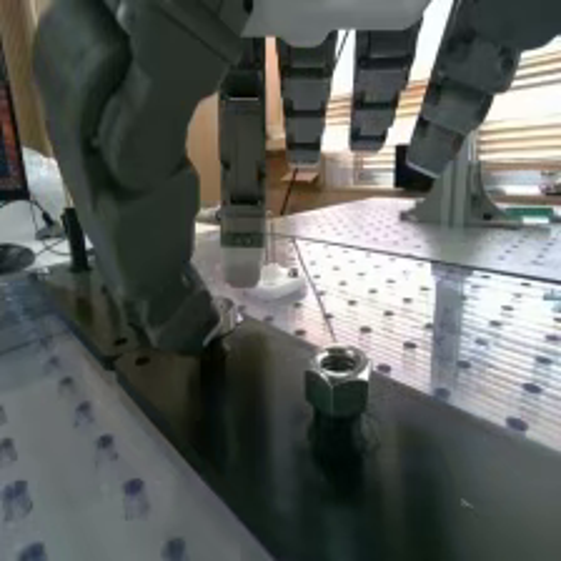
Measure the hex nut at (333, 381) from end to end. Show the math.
Actual size ≈ 1.7 cm
Edge pixels: (306, 381), (366, 381)
Size in pixels = 366 − 306 = 60 px
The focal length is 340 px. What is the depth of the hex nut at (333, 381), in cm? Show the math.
Depth = focal length × actual size / size in pixels = 340 × 1.7 / 60 = 9.6 cm
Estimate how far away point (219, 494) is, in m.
0.10
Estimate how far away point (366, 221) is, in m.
0.48
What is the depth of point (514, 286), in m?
0.23
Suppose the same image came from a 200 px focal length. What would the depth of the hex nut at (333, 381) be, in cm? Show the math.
Depth = focal length × actual size / size in pixels = 200 × 1.7 / 60 = 5.7 cm
